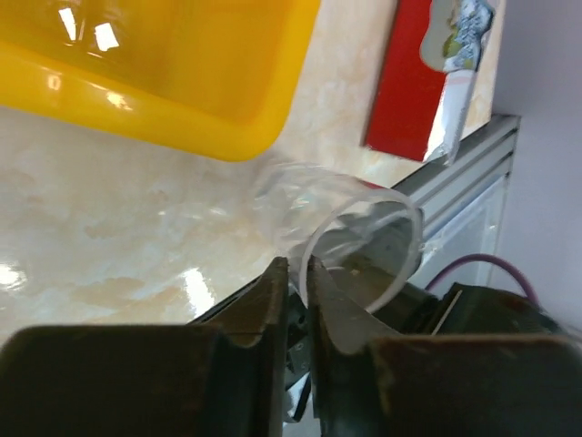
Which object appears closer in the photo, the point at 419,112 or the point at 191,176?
the point at 191,176

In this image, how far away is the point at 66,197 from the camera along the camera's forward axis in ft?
0.445

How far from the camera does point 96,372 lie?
3.2 cm

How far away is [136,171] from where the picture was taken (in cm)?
15.0

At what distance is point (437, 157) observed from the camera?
0.747ft

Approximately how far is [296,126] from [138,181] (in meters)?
0.090

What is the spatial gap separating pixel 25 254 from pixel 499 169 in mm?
467

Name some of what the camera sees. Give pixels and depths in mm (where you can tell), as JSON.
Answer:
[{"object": "tray", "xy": [182, 82], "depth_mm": 131}, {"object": "glass", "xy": [364, 227]}]

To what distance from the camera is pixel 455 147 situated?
0.235 m

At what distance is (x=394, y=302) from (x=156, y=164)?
166mm

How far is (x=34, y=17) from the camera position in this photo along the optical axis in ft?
0.364

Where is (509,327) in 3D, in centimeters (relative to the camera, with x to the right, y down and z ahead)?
(10.7, 5.4, 17.5)

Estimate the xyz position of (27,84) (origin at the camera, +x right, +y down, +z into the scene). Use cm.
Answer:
(-5.3, -2.7, 7.0)

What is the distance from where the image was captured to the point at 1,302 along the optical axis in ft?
0.436

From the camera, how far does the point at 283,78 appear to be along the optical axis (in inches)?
4.27

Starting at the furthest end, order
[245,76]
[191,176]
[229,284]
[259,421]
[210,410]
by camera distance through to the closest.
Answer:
[229,284], [191,176], [245,76], [259,421], [210,410]

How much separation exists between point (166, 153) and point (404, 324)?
0.170m

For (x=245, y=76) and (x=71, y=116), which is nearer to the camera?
(x=71, y=116)
